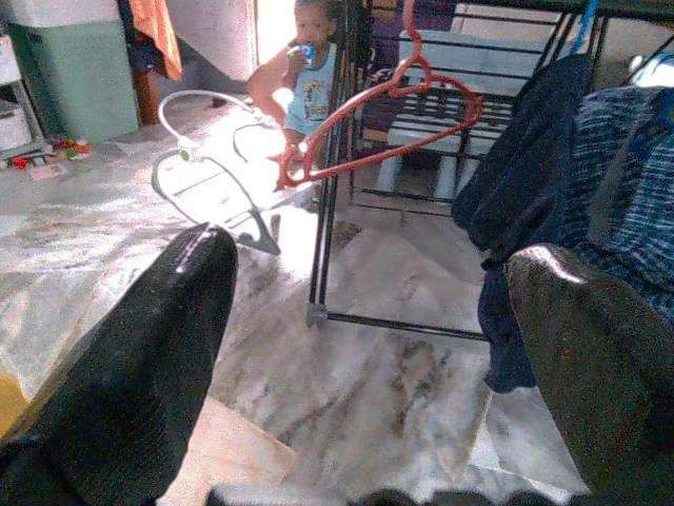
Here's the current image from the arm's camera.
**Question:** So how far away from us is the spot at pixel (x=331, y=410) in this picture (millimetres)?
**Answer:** Approx. 938 millimetres.

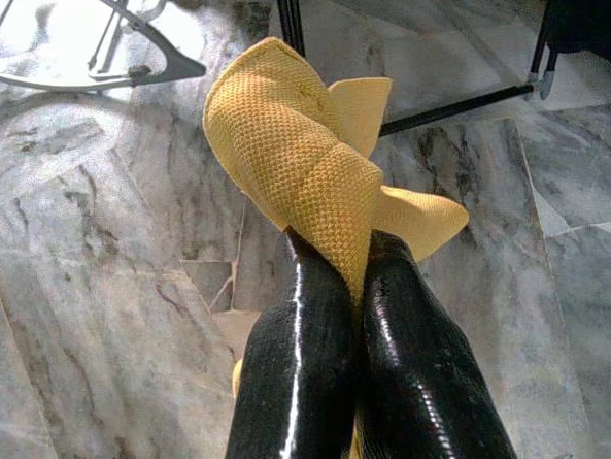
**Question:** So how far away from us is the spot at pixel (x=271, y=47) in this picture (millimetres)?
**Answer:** Approx. 103 millimetres.

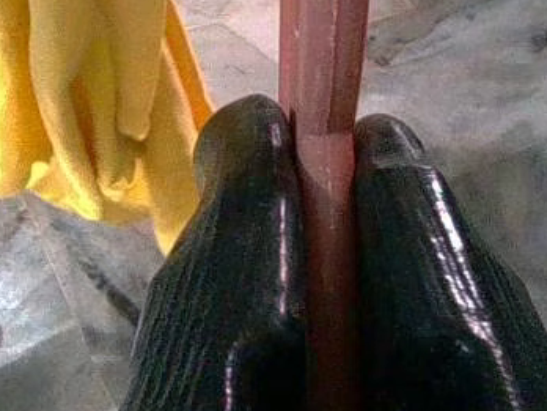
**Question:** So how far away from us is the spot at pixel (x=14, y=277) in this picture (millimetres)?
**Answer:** Approx. 843 millimetres.

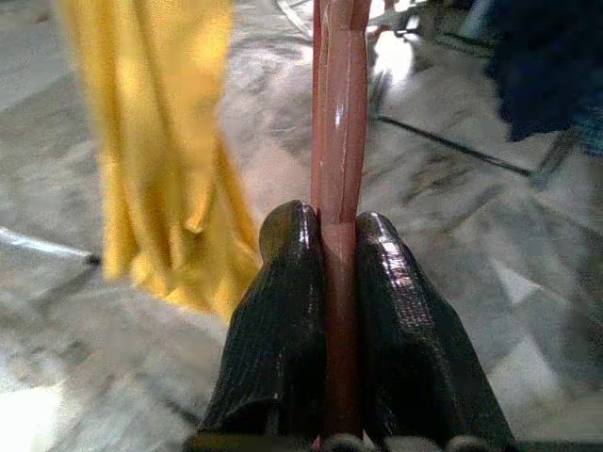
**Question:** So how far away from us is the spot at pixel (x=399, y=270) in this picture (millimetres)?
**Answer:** Approx. 69 millimetres.

